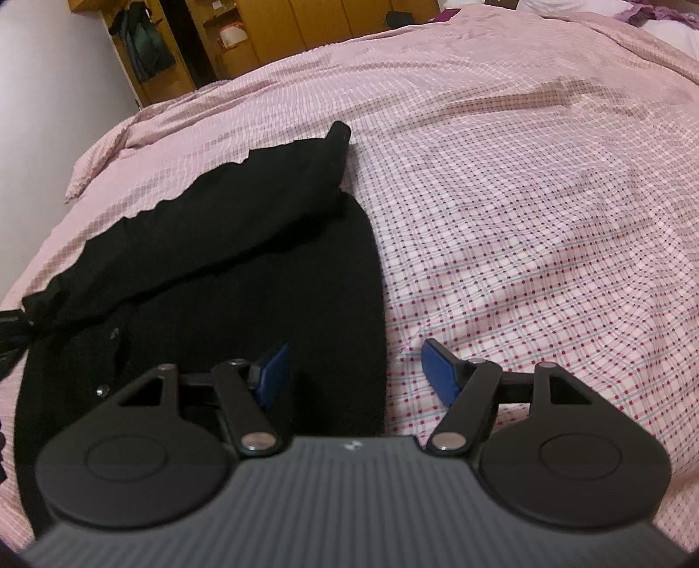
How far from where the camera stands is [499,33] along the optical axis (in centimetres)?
73.4

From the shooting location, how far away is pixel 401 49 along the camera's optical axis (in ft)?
2.632

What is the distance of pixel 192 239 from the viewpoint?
29.3 centimetres

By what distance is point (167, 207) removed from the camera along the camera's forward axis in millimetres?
389

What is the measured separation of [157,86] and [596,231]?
139.50 inches

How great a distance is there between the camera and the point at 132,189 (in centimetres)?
48.5

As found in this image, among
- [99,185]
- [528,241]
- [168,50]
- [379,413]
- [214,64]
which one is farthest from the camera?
[214,64]

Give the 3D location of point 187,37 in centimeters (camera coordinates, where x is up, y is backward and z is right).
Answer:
(227.3, -223.5, -162.8)

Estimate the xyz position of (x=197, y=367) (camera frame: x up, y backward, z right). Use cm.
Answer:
(-6.0, -18.0, -9.8)

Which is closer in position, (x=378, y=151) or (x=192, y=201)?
(x=378, y=151)

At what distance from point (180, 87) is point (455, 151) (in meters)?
3.153

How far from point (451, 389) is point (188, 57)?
11.273 feet

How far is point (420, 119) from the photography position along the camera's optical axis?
341mm

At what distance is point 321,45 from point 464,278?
2764 mm

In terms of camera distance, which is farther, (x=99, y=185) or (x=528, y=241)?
(x=99, y=185)

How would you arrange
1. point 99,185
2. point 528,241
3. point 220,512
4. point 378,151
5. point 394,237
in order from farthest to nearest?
1. point 99,185
2. point 378,151
3. point 394,237
4. point 528,241
5. point 220,512

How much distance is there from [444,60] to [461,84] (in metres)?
0.249

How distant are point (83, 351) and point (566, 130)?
1.749 feet

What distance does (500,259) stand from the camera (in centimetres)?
18.1

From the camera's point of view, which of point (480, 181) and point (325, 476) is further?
point (480, 181)

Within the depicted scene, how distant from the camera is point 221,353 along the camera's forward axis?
0.603 ft

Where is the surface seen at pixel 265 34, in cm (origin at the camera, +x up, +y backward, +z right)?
(193.3, -206.2, -72.3)

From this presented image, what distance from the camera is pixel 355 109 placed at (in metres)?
0.405
